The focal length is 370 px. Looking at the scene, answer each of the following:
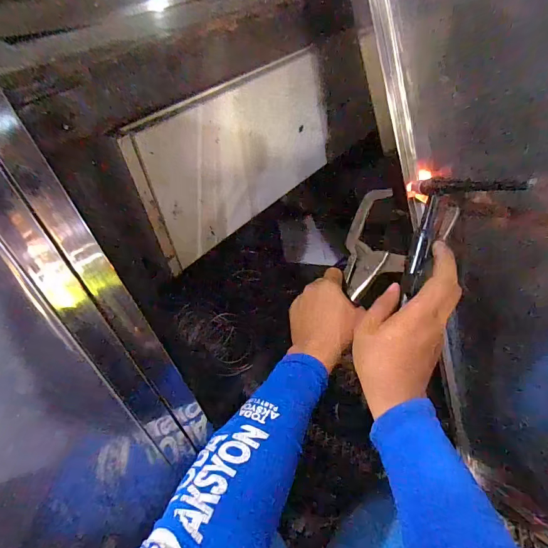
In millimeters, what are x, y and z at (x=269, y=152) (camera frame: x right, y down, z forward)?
(-7, -201, 612)

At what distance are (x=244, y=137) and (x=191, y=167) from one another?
0.342 ft

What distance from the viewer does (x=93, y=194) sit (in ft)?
1.337

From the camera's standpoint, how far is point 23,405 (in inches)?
11.58

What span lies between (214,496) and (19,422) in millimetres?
168

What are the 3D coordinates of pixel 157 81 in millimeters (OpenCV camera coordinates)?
(-133, -219, 423)

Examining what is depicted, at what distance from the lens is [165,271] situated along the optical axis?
53.5cm

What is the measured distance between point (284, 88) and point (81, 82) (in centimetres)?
30.2

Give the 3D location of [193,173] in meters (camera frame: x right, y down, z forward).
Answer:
(-0.110, -0.136, 0.507)

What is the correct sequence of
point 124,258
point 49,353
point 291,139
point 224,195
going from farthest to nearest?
point 291,139, point 224,195, point 124,258, point 49,353

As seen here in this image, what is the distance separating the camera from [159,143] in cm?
45.0

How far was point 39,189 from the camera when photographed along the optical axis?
364 millimetres

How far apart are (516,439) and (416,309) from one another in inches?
21.74

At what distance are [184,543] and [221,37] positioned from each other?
21.18 inches

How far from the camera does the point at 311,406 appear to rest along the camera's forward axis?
0.404 meters

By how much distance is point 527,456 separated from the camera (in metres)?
0.687

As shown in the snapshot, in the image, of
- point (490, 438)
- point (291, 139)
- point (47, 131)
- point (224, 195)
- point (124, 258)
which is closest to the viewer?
point (47, 131)

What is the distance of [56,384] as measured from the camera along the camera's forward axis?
0.316m

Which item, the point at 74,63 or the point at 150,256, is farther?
the point at 150,256

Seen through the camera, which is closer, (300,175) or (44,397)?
(44,397)

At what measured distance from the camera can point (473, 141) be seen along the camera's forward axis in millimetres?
606

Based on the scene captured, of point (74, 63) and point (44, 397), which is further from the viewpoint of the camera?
point (74, 63)

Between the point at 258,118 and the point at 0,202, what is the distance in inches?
14.84
